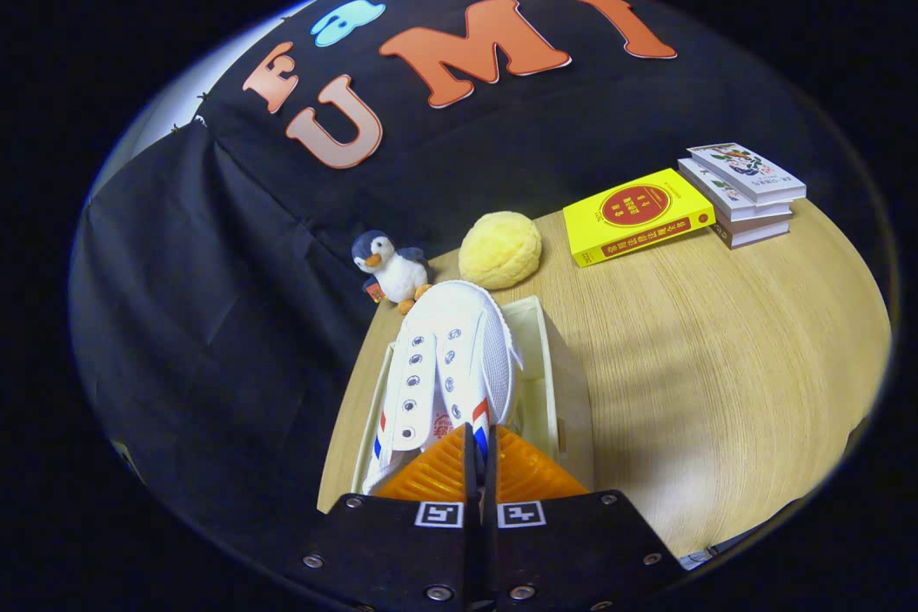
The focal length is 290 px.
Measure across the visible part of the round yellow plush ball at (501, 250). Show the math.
Physical span: about 14.6 cm
Edges: (459, 250), (540, 250)
Span in the image = 540 - 459 = 81 px
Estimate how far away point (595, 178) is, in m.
0.62
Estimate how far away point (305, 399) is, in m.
0.78
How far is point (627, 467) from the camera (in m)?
0.23
